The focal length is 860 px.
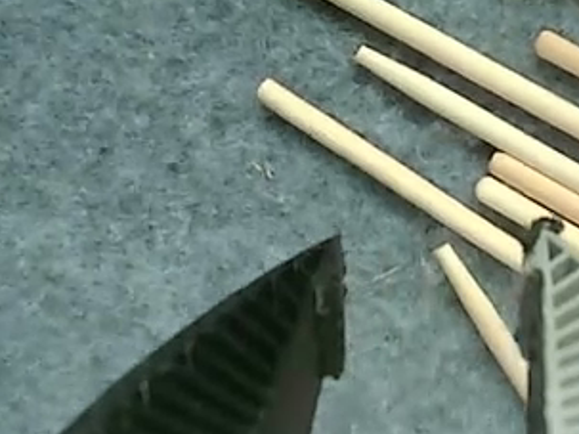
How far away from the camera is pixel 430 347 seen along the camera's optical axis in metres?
0.190

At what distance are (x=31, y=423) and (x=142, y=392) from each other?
4.81 inches

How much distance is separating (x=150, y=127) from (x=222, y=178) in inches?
0.79

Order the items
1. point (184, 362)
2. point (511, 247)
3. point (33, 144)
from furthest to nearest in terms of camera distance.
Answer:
point (33, 144) > point (511, 247) > point (184, 362)

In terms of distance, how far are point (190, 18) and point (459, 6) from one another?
5.9 cm

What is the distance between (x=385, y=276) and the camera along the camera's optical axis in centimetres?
19.0

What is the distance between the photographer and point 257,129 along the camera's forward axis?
0.191m

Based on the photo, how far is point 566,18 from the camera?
0.175 metres

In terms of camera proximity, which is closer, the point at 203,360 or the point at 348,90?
the point at 203,360

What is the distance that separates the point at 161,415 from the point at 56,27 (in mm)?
125

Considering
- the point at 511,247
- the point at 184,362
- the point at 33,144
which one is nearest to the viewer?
the point at 184,362

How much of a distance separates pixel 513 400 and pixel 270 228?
65mm

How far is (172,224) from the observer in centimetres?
19.8

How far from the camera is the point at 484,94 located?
0.180 metres

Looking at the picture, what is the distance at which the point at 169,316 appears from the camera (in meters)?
0.201

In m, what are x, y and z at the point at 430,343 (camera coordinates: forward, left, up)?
(0.190, -0.031, -0.028)

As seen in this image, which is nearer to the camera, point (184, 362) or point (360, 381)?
point (184, 362)

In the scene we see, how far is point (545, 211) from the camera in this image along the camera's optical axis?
0.580 ft

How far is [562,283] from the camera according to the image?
0.112m

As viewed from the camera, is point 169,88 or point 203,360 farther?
point 169,88

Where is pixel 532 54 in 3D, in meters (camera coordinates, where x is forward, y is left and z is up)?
(0.177, -0.051, 0.034)

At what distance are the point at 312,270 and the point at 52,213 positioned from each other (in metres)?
0.098

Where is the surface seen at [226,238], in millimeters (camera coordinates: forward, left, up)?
(196, 14, -5)
